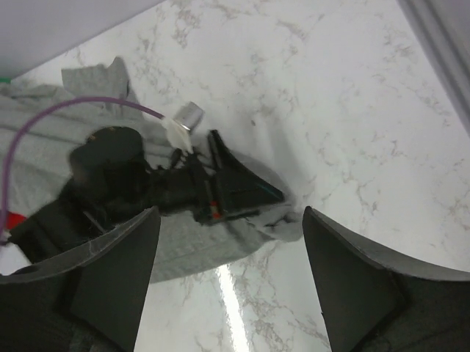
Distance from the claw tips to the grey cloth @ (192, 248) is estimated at 345 mm.
